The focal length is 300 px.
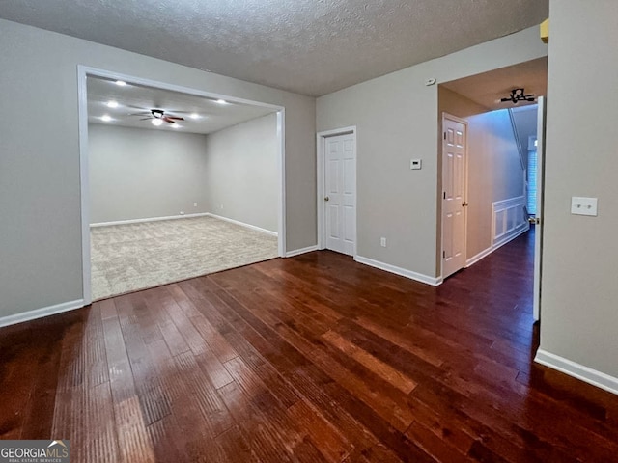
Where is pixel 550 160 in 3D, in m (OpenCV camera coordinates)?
(1.66, -0.49, 2.04)

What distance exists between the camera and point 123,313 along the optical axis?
302cm

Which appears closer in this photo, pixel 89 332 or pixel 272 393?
pixel 272 393

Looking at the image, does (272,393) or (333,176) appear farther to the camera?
(333,176)

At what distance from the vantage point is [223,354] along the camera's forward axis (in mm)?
2293

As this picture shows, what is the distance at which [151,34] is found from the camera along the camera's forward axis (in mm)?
2881

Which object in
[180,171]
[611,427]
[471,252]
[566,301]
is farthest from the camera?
[180,171]

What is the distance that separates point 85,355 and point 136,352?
0.37 m

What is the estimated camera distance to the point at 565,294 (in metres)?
2.03

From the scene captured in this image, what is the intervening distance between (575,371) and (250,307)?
266 cm

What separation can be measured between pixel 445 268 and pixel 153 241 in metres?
5.55

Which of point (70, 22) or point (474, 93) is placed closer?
point (70, 22)

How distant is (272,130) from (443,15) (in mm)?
4541

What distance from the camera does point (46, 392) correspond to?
188cm

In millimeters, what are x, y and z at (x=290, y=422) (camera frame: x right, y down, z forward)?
(-104, 1058, 1641)

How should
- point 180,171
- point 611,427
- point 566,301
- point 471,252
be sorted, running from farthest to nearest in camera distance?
point 180,171
point 471,252
point 566,301
point 611,427

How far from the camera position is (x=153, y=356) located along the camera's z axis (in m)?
2.28

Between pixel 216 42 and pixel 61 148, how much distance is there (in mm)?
1871

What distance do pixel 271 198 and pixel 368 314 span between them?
176 inches

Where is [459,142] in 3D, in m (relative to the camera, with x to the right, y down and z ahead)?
(2.04, -1.21, 4.03)

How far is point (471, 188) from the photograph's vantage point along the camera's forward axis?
176 inches

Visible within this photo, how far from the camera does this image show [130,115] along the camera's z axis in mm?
6832

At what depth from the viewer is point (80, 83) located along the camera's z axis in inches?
118
